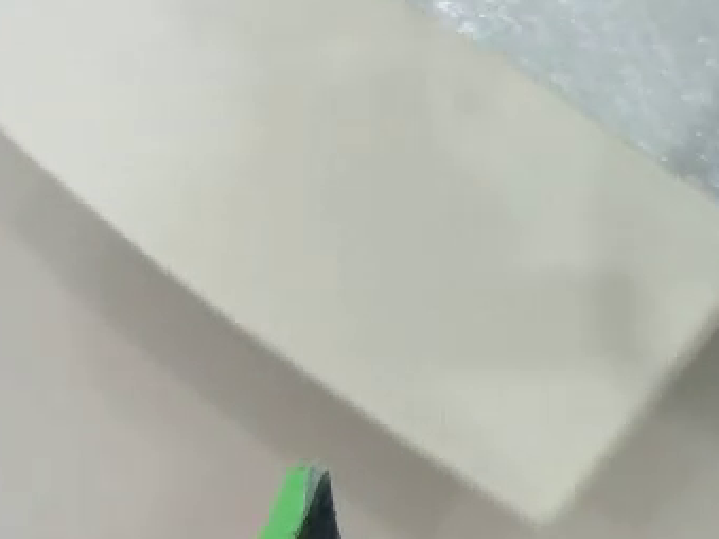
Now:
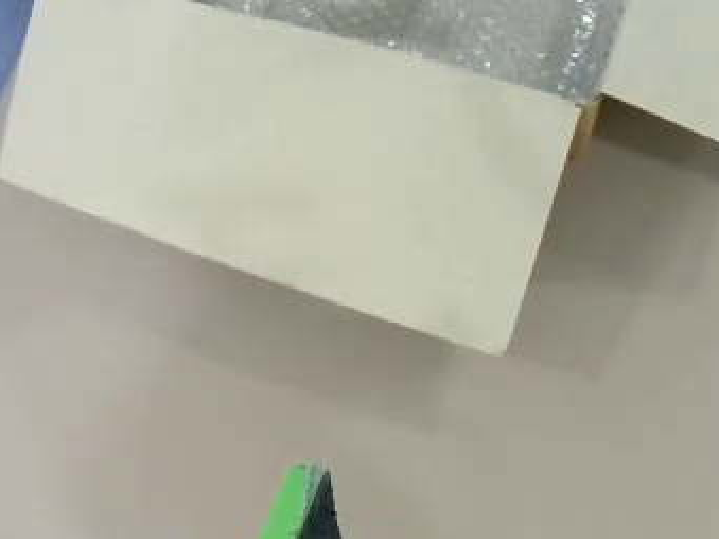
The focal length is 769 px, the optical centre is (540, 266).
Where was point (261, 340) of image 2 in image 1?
[243, 364]
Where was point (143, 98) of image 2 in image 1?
[140, 24]
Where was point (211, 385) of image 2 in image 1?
[168, 398]
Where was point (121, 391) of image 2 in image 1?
[59, 368]
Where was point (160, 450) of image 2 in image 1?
[93, 454]
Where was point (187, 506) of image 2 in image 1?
[115, 526]
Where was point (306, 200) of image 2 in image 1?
[339, 251]
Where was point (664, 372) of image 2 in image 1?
out of view
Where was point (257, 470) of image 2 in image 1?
[206, 515]
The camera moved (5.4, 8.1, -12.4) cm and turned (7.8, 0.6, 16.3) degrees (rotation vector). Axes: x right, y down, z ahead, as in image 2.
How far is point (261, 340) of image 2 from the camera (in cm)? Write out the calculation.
Match in image 1: (243, 364)
Lens distortion: too large to triangulate
Estimated depth ≈ 44.7 cm
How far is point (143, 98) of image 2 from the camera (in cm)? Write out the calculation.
Match in image 1: (140, 24)
Lens distortion: too large to triangulate
Estimated depth ≈ 37.7 cm
